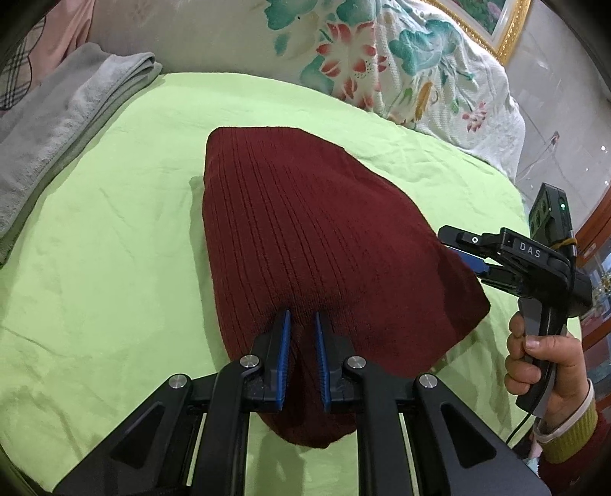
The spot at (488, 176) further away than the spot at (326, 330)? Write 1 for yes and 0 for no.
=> 1
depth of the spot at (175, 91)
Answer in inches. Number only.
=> 11.5
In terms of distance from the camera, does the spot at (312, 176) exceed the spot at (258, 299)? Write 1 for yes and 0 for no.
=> 1
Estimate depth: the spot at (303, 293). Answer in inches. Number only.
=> 4.8
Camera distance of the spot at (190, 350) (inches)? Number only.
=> 5.5
